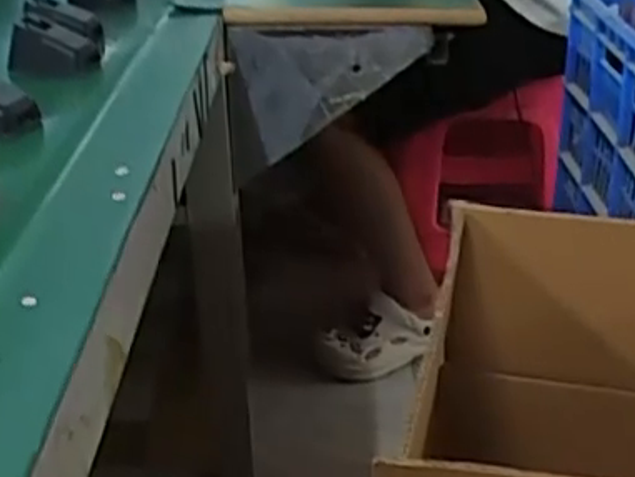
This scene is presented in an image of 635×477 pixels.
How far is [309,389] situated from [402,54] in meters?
0.74

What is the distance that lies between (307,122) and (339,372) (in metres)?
0.71

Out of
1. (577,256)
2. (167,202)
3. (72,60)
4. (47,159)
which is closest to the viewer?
(167,202)

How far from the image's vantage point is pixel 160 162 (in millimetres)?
590

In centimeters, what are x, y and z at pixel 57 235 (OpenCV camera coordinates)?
(-12.7, -0.1, 44.8)

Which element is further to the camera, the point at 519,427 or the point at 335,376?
the point at 335,376

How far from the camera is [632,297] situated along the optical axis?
0.83 meters

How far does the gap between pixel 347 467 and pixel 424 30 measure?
0.72 m

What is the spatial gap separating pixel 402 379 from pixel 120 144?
3.597 feet

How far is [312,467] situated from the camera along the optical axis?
4.482ft

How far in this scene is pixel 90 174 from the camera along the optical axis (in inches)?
20.41

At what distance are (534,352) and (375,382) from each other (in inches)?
27.54

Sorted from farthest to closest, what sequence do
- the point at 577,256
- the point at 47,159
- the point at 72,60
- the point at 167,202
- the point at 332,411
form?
the point at 332,411 → the point at 577,256 → the point at 72,60 → the point at 47,159 → the point at 167,202

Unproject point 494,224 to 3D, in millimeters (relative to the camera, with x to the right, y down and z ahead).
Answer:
(157, -13, 835)

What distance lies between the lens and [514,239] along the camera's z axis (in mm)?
838

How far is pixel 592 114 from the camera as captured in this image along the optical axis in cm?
103.9

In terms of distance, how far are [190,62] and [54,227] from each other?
0.34 m

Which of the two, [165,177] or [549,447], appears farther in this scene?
[549,447]

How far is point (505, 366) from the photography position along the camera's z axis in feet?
2.96

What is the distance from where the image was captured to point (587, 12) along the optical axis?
100.8 cm

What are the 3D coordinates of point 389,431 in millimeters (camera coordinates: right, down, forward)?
(117, 315, 1525)

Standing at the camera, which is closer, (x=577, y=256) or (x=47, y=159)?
(x=47, y=159)

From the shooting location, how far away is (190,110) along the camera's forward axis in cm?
69.8
